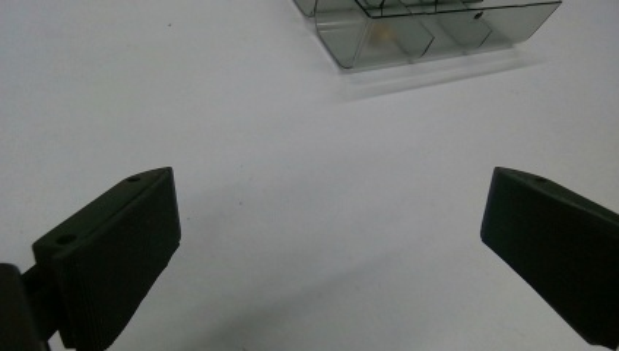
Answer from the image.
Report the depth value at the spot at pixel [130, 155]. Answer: 15.5 cm, roughly.
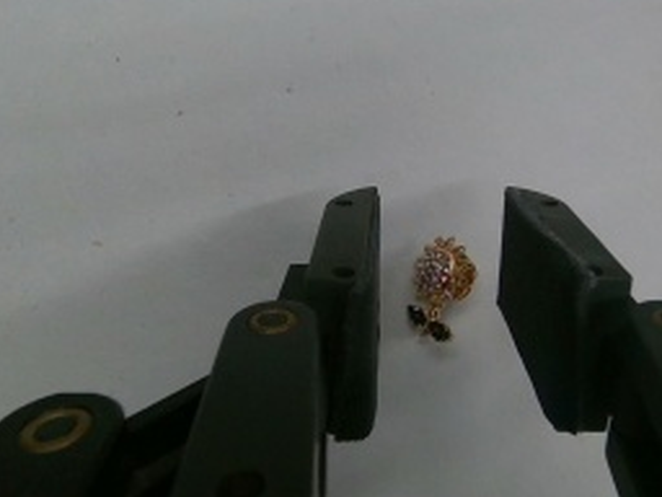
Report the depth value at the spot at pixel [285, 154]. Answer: 12.9 cm, roughly.
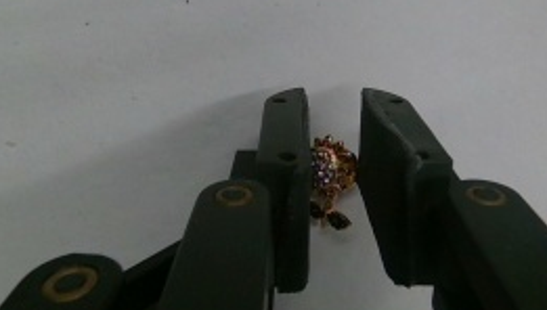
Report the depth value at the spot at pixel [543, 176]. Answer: 12.8 cm, roughly.
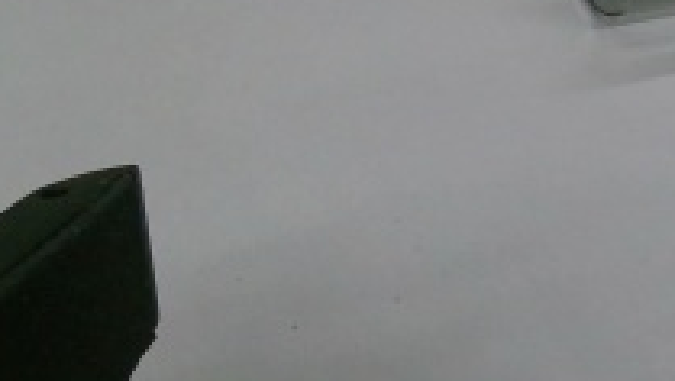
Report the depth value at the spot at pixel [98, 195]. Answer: 8.4 cm, roughly.
